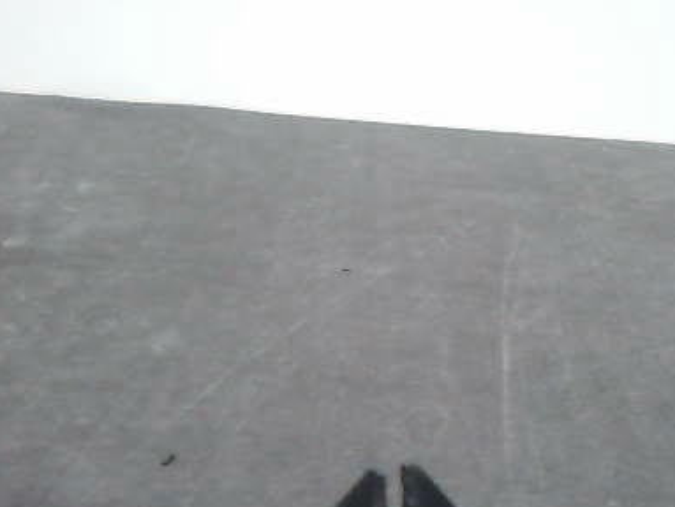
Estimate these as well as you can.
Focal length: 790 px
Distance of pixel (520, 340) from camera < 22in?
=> Yep
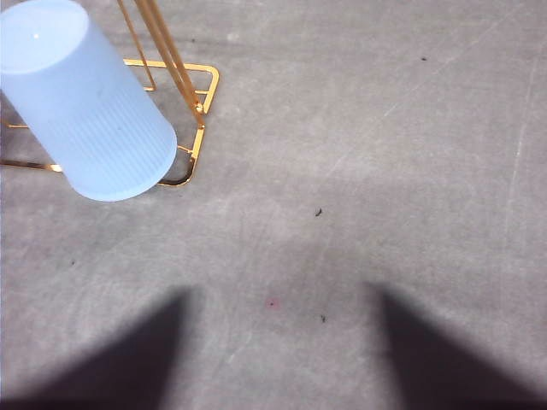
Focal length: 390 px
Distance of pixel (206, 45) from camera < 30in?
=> Yep
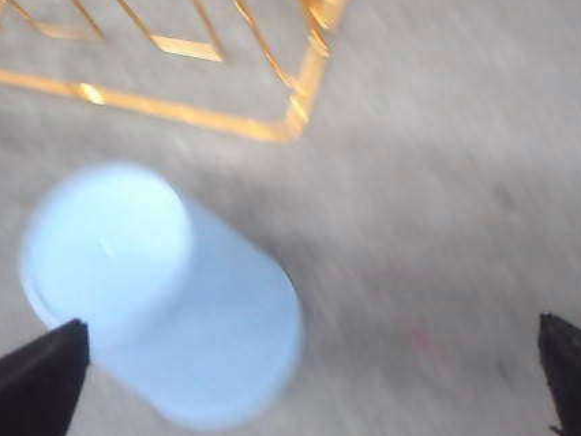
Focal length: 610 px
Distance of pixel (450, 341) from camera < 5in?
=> Nope
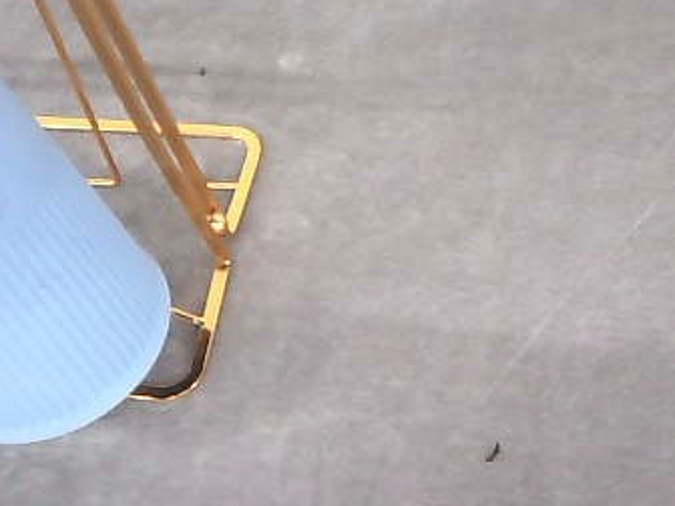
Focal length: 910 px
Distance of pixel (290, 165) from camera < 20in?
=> Yep
